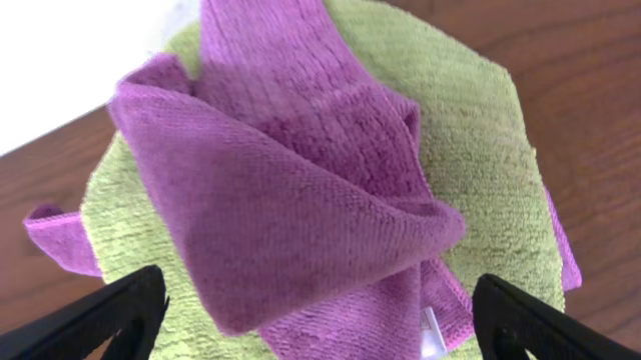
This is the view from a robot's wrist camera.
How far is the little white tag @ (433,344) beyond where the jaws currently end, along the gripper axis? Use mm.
30

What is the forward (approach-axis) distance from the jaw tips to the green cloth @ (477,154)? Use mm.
66

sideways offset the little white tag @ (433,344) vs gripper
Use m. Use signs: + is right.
+0.05

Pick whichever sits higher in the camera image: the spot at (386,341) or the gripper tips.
the gripper tips

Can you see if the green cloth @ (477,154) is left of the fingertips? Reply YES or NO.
NO

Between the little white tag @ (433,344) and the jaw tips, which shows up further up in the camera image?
the jaw tips

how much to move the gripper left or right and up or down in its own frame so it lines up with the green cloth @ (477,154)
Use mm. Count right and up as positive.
+72, +20

